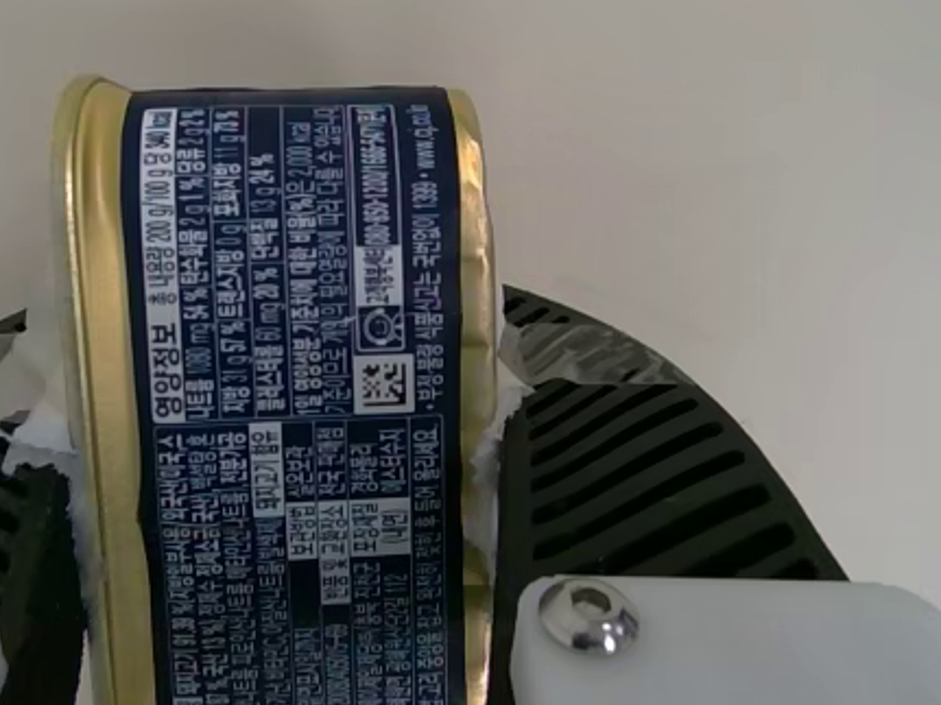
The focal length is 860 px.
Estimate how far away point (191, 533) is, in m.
0.098
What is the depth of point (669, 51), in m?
0.192
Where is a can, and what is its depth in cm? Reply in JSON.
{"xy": [293, 437], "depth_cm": 9.8}
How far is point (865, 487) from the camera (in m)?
0.201
